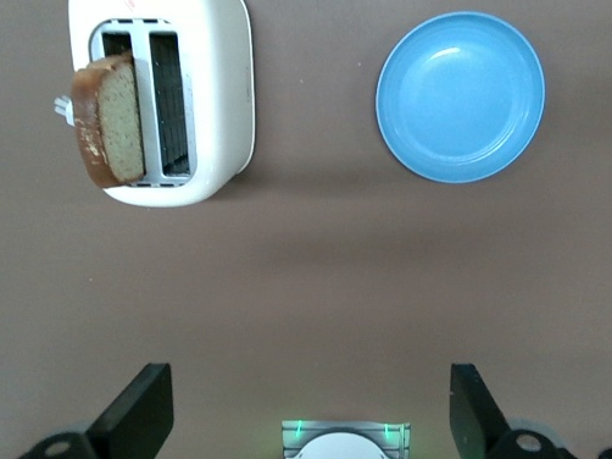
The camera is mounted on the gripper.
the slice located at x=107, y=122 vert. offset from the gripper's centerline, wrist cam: 10 cm up
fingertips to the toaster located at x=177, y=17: 13 cm to the left, then 19 cm up, then 26 cm forward
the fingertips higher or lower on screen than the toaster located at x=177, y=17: Lower
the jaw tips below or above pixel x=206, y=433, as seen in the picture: Above
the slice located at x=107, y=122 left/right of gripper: Left
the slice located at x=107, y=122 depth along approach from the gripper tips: 22 cm
